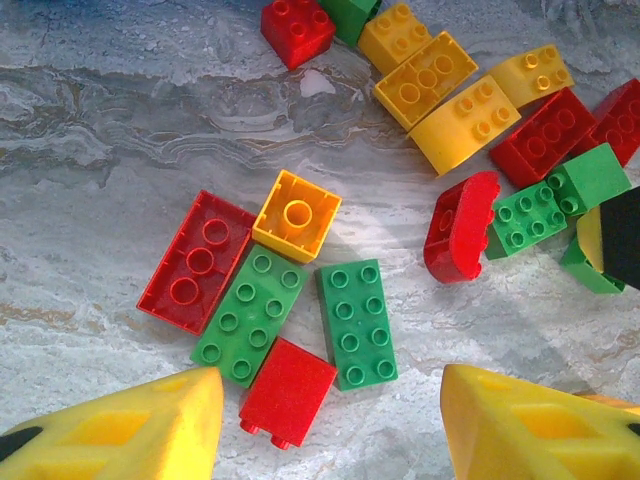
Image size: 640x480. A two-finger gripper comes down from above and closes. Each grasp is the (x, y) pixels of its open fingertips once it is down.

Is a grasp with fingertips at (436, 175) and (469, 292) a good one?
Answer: No

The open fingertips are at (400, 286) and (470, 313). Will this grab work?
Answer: No

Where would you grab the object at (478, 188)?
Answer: [[415, 210], [488, 249]]

